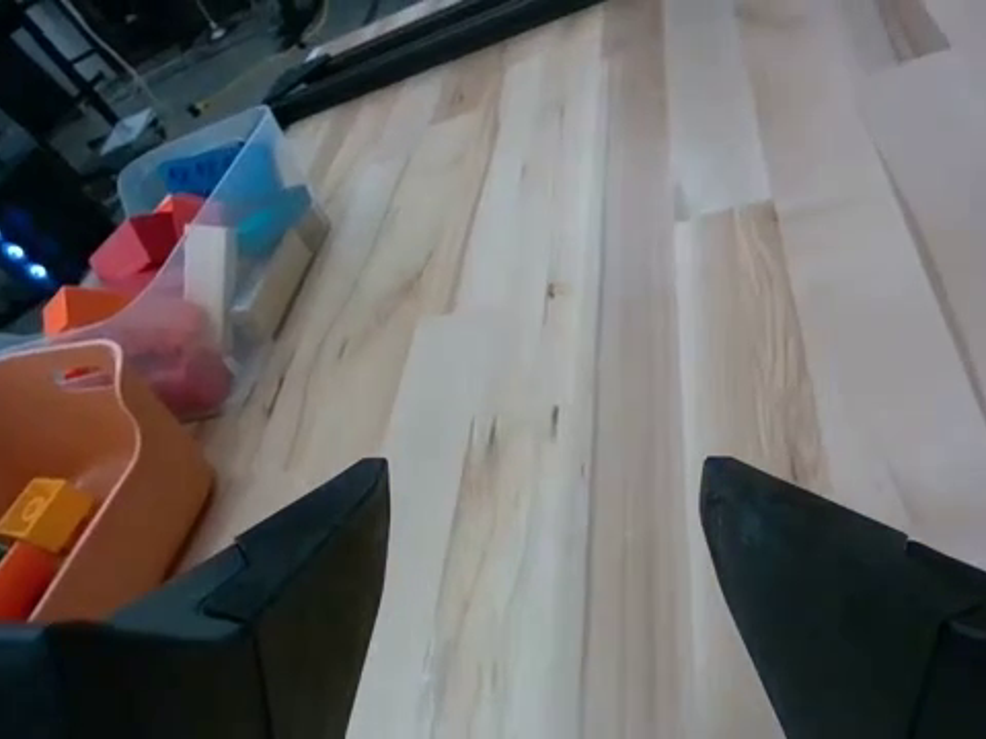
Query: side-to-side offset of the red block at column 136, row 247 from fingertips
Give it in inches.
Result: Left by 9.0 inches.
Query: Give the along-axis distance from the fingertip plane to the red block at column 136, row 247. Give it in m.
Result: ~0.318 meters.
